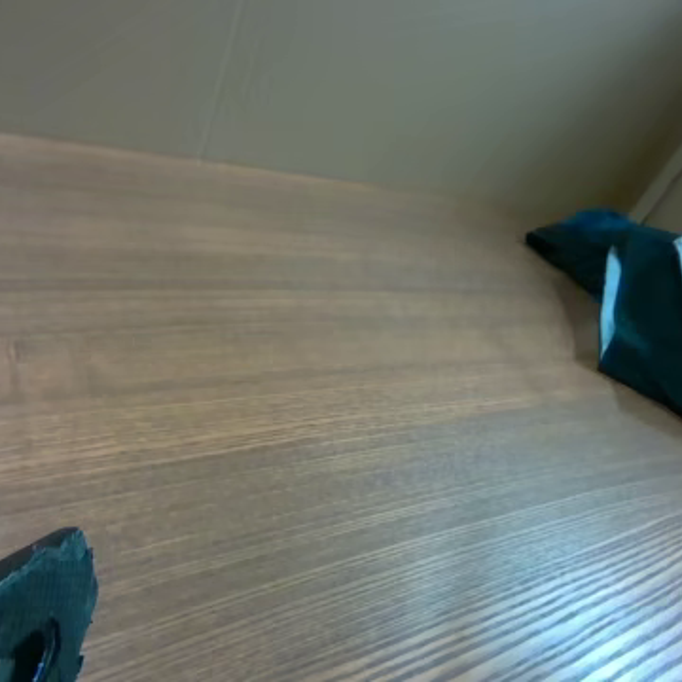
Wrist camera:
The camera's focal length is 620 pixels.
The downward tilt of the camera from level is 33°.
